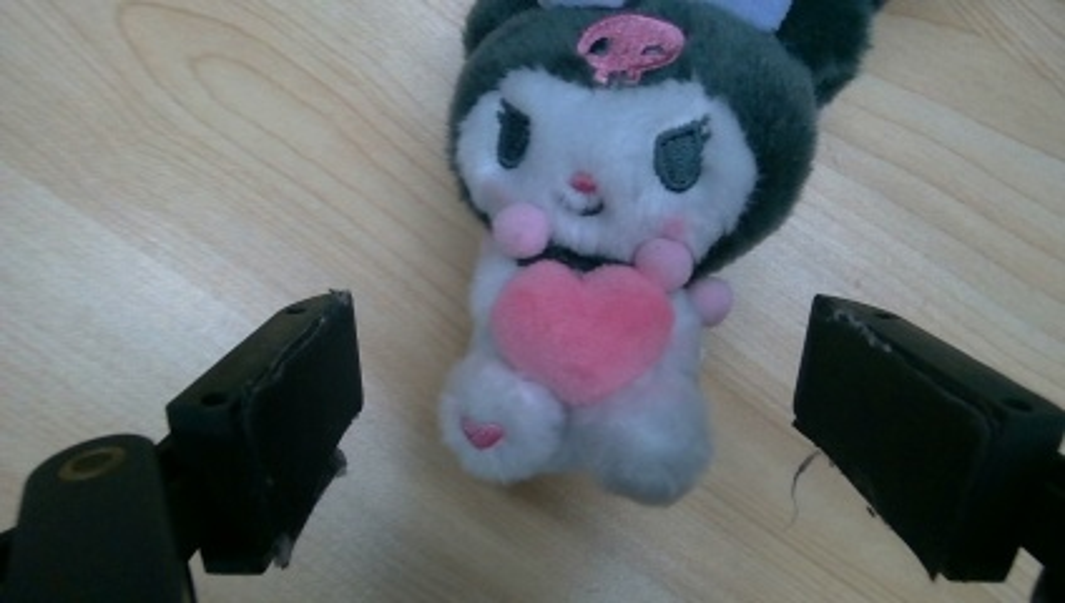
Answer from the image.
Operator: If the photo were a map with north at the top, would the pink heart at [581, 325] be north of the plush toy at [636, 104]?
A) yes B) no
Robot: B
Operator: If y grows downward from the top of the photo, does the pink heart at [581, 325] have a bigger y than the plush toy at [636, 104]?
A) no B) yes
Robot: B
